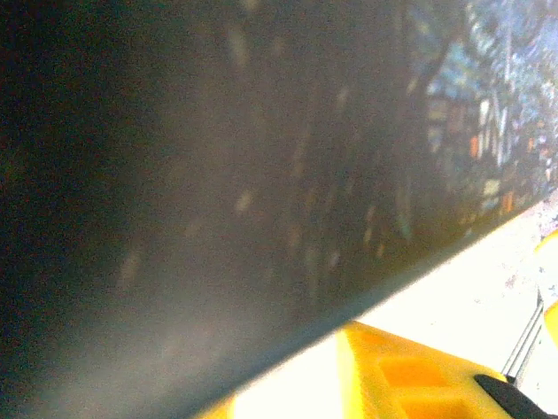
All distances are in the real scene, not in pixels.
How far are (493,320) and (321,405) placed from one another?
283 mm

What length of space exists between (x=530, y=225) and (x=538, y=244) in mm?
71

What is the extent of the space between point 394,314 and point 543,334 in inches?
21.93

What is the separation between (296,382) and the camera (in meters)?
0.141

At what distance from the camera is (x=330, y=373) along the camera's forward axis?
0.514 feet

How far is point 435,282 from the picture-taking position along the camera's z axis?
234 mm

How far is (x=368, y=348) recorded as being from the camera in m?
0.073

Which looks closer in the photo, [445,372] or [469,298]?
[445,372]

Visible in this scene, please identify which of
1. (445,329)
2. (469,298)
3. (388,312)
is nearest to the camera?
(388,312)

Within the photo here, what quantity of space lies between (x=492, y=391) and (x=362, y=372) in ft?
0.070

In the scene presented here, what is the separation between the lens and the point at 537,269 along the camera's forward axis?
0.508 m

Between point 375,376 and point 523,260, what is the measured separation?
0.471 meters

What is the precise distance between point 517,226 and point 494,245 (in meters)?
0.091

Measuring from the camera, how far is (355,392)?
0.068 m

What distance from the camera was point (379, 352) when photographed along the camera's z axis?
71 millimetres

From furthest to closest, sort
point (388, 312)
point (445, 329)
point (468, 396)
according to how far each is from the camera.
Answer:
point (445, 329), point (388, 312), point (468, 396)

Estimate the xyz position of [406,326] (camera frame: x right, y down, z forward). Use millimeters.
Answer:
(78, 71, 209)

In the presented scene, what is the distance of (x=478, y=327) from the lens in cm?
31.4

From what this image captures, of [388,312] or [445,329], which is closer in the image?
[388,312]

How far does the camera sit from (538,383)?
57.4 centimetres

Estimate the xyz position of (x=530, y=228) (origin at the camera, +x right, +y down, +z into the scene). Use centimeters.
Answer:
(33.0, 2.4, 44.8)

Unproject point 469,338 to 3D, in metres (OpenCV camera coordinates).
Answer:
(0.167, 0.113, 0.299)
